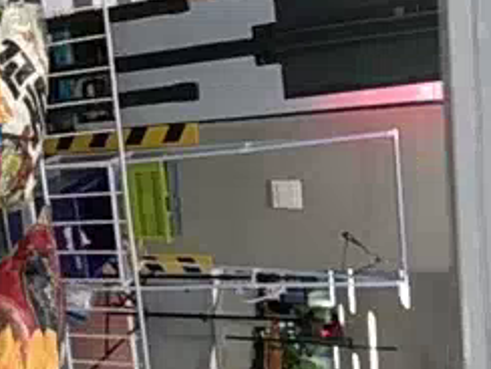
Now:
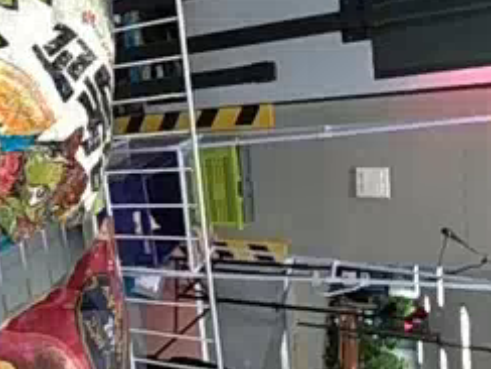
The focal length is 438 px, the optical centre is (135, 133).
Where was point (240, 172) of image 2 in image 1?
[168, 188]
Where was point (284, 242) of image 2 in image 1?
[209, 255]
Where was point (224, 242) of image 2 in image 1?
[153, 257]
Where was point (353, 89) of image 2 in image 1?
[266, 109]
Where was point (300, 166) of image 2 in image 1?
[223, 180]
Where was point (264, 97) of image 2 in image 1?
[189, 116]
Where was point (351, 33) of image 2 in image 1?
[263, 57]
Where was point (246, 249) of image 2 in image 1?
[174, 261]
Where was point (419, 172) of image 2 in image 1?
[325, 184]
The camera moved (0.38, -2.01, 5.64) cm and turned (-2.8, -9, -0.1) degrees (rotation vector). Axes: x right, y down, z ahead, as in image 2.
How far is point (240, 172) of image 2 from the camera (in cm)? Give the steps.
Same point in image 1: (168, 188)
Lens distortion: small
With the camera's turn undone = (168, 188) rotated by (2.8, 9, 0.1) degrees = (238, 168)
Shift in y = 168 − 172 = -4 px, too small to triangulate
Depth by eye ≈ 173.2 cm
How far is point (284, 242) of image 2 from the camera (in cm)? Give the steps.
Same point in image 1: (209, 255)
Lens distortion: small
With the camera's turn undone = (209, 255) rotated by (2.8, 9, 0.1) degrees = (281, 237)
Shift in y = 237 − 242 = -5 px, too small to triangulate
Depth by eye ≈ 196.0 cm
